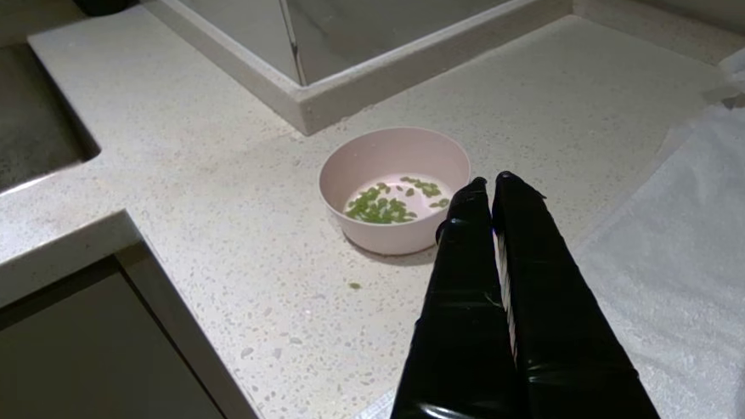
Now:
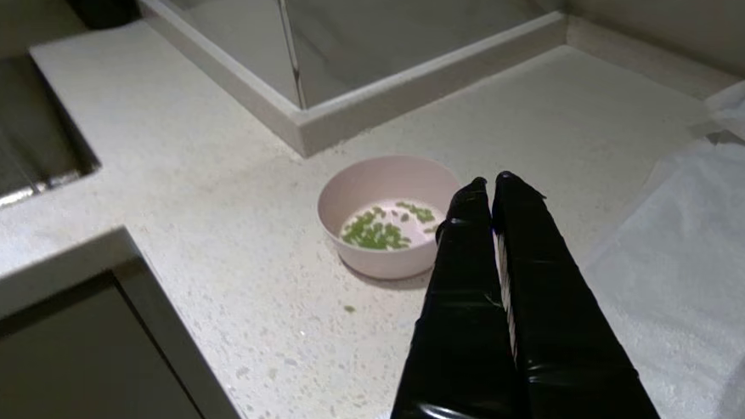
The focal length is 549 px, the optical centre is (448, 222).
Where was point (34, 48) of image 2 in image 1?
[32, 37]
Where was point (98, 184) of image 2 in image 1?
[98, 169]
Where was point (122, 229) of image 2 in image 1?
[123, 213]
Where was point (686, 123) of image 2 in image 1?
[700, 89]
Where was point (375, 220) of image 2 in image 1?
[380, 196]
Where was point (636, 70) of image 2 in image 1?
[646, 36]
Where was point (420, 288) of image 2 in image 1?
[426, 266]
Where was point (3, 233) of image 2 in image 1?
[4, 220]
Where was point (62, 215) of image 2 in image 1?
[62, 200]
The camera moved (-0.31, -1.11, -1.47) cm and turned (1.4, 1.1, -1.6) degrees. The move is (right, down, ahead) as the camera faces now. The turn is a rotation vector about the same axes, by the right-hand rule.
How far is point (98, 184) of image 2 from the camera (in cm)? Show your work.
In image 1: (98, 169)
Lens distortion: small
With the camera's turn undone = (98, 169) rotated by (-1.4, -1.1, 1.6) degrees = (85, 172)
Shift in x = 85 - 98 = -13 px
Pixels from centre = 85 - 448 = -363 px
Depth = (focal length * move right - pixels from centre * move ahead) / shift = (549 * (-0.31) - (-363) * (-1.47)) / (-13) = (-170.19 - 533.61) / (-13) = -703.8 / (-13) = 54.1 cm
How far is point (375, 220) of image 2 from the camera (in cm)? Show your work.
In image 1: (380, 196)
Lens distortion: small
With the camera's turn undone = (380, 196) rotated by (-1.4, -1.1, 1.6) degrees = (370, 207)
Shift in y = 207 - 220 = -13 px
Pixels from centre = 207 - 222 = -15 px
Depth = (focal length * move down - pixels from centre * move ahead) / shift = (549 * (-1.11) - (-15) * (-1.47)) / (-13) = (-609.39 - 22.05) / (-13) = -631.44 / (-13) = 48.6 cm
